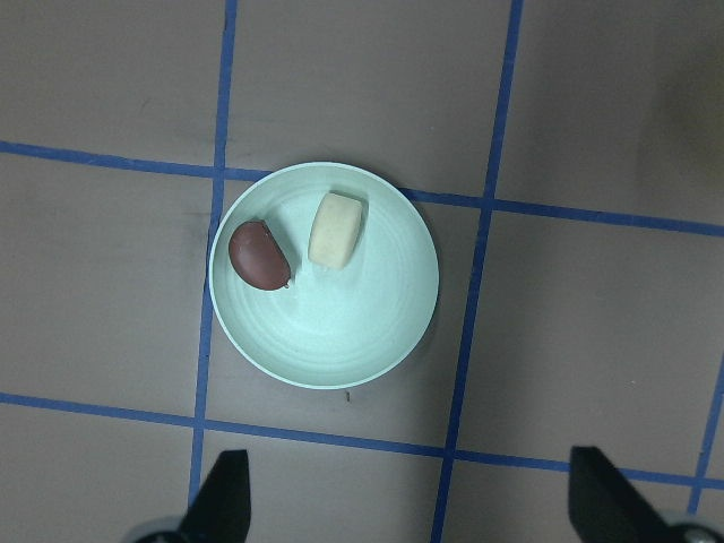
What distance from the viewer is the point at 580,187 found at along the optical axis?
46.5 cm

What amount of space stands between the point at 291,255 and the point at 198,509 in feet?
1.210

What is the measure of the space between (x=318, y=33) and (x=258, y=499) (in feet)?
1.439

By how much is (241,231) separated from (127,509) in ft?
1.028

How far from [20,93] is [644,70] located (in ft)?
1.789

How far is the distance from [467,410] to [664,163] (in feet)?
0.929

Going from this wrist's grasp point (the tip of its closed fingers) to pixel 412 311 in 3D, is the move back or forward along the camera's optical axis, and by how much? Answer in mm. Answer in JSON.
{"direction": "forward", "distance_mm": 313}

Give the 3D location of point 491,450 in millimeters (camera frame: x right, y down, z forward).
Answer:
(121, 170, 504)

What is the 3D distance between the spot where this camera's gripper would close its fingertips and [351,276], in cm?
32.4

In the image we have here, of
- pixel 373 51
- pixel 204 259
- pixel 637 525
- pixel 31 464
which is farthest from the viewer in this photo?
pixel 31 464

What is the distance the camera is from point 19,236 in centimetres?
48.2

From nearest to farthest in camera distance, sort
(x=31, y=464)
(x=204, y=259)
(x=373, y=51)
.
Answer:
(x=373, y=51) < (x=204, y=259) < (x=31, y=464)

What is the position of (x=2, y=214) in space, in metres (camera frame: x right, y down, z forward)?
(-0.332, -0.054, 0.480)

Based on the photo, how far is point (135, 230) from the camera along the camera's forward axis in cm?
48.0

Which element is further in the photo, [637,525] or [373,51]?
[373,51]

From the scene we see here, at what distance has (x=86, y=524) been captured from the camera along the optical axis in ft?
1.720

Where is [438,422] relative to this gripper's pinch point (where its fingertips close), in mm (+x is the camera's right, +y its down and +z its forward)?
(58, 85, 340)

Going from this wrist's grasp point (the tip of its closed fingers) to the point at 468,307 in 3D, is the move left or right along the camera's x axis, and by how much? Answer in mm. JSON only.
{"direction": "right", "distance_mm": 83}

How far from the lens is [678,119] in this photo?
0.455m

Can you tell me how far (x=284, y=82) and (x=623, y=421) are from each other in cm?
44.2

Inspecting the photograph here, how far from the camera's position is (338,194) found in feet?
1.536

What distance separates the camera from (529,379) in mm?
492

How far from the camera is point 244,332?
477mm

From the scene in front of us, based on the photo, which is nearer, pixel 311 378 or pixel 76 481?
pixel 311 378

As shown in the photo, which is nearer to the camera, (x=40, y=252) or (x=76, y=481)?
(x=40, y=252)

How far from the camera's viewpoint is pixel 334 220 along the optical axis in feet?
1.432

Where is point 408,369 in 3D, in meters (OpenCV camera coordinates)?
(0.041, 0.090, 0.493)
